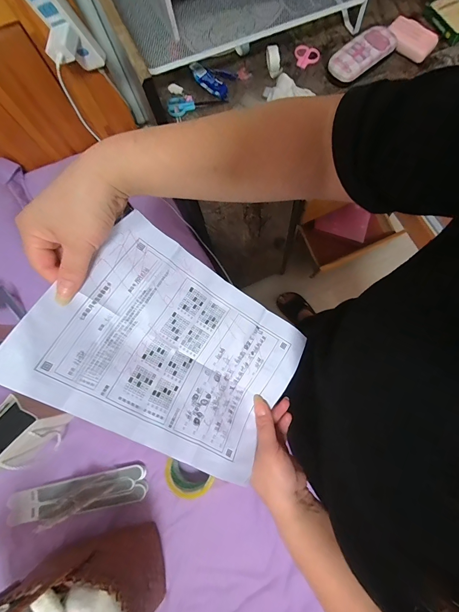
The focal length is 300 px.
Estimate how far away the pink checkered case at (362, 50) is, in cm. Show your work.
Edge pixels: (331, 75), (391, 32)
Physical size ≈ 14.7 cm
Size in pixels = sqrt((391 - 331)^2 + (75 - 32)^2) = 74 px
Distance from the camera = focal length * physical size / size in pixels = 300 * 14.7 / 74 = 59.6 cm
